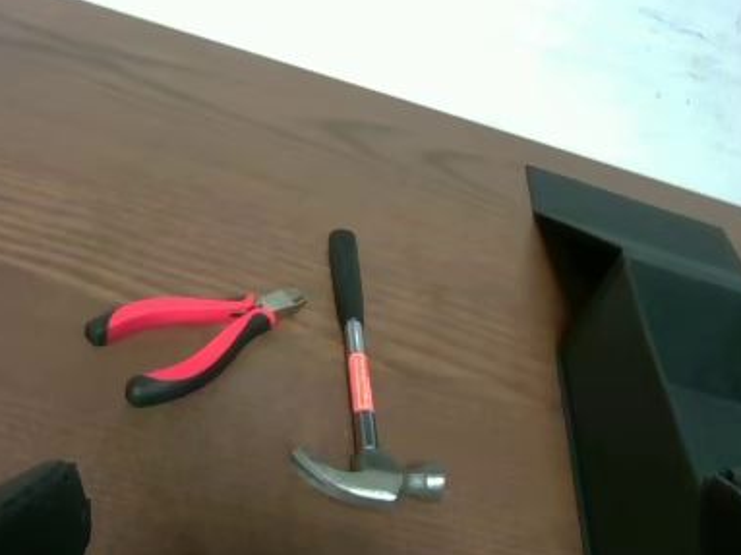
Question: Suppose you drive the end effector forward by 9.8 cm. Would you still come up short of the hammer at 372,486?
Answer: Yes

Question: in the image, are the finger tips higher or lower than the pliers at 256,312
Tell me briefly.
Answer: In the image, the finger tips appear lower than the pliers at 256,312.

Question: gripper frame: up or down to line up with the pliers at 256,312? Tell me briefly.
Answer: Go down.

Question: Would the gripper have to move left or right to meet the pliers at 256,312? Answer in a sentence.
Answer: In the photo, the pliers at 256,312 are found to the left of the gripper.

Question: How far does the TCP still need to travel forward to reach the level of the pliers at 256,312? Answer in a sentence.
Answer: Measured along the approach axis, the fingertips are short of the pliers at 256,312 by 20.6 cm.

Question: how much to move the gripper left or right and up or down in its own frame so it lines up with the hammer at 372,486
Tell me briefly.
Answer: You'd move 0.9 cm left and 12.3 cm down.

